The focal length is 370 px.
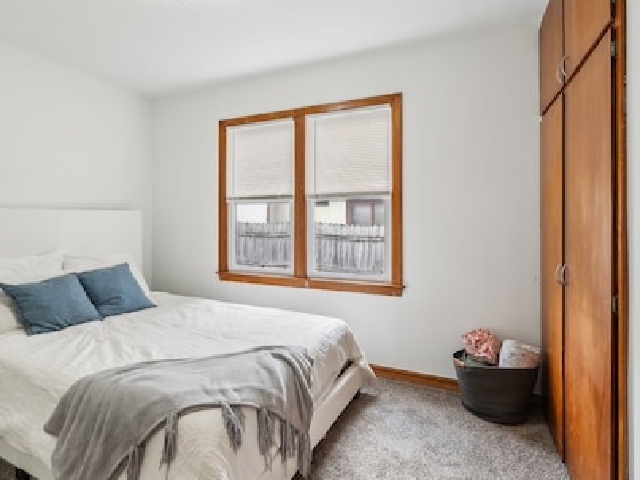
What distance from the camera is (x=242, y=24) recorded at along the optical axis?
2.49m

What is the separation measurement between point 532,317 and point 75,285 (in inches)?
124

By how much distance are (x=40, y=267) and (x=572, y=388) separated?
130 inches

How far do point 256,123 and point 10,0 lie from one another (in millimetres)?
1998

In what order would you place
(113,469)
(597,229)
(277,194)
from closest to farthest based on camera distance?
1. (113,469)
2. (597,229)
3. (277,194)

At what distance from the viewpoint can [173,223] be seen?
12.8ft

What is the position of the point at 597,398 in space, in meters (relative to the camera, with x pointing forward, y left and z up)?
(1.61, -1.03, -0.59)

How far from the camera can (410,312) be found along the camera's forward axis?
310cm

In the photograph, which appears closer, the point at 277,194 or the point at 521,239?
the point at 521,239

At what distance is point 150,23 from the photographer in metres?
2.39

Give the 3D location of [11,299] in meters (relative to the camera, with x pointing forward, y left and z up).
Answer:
(2.18, 1.98, -0.38)

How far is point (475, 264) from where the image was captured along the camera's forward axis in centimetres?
292

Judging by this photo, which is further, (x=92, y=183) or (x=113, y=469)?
(x=92, y=183)

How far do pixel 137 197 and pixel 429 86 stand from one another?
3.01 meters

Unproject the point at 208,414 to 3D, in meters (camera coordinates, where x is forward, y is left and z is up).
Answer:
(1.37, 0.42, -0.63)

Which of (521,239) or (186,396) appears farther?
(521,239)

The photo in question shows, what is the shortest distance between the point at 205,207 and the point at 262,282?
1.00m

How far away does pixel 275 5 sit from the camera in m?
2.29

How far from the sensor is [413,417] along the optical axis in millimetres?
2574

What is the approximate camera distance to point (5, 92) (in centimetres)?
254

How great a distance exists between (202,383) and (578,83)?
82.3 inches

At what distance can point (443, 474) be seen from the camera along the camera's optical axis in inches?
80.5

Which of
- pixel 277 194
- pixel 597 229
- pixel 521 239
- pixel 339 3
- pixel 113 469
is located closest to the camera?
pixel 113 469
